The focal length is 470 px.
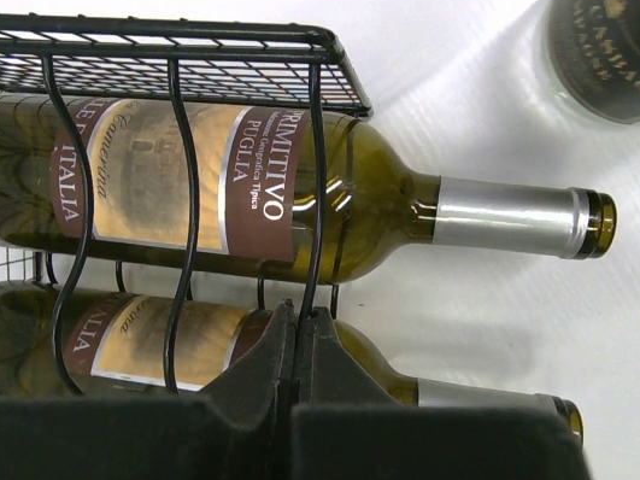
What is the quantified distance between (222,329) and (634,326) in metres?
0.206

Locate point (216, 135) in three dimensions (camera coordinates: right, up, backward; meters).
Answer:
(-0.039, 0.039, -0.178)

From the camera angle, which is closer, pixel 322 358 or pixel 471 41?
pixel 322 358

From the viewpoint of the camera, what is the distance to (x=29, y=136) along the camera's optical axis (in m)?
0.194

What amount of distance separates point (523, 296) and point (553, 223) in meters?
0.081

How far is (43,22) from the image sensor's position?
4.68 inches

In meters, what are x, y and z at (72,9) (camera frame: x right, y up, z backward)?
(-0.139, 0.130, -0.270)

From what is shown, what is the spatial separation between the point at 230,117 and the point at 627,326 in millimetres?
220

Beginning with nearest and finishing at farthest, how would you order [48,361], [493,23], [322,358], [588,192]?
[322,358] → [588,192] → [48,361] → [493,23]

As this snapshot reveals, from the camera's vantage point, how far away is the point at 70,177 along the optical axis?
18.8cm

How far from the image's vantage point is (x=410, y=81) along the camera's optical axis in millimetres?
243

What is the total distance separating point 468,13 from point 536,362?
18.2 cm

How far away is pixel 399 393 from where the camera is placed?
0.199 metres

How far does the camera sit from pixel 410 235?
0.188m

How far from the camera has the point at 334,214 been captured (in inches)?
6.80

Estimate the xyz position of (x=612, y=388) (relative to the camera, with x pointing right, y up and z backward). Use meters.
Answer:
(0.154, -0.078, -0.241)

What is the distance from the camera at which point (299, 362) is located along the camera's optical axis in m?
0.098

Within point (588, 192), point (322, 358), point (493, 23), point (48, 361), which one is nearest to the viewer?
point (322, 358)

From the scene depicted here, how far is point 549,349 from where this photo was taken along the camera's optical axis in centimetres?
24.5

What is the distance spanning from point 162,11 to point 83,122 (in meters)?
0.107

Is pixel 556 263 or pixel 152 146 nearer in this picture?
pixel 152 146

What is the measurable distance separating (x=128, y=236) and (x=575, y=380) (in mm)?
232
